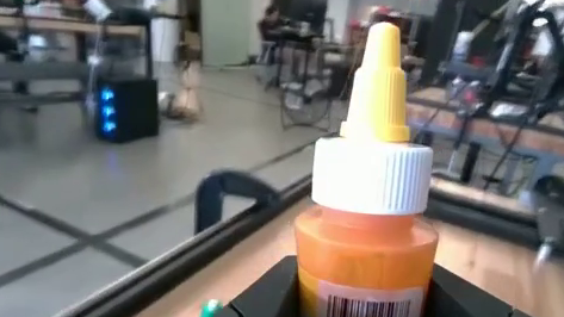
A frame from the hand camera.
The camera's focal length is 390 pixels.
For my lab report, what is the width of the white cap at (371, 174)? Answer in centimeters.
1.5
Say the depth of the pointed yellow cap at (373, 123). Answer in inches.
3.3
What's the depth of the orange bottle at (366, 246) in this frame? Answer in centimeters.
8.0
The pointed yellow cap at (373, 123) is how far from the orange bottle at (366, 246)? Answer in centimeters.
2.6
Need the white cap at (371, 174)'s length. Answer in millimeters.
26
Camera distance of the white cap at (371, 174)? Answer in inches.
3.1
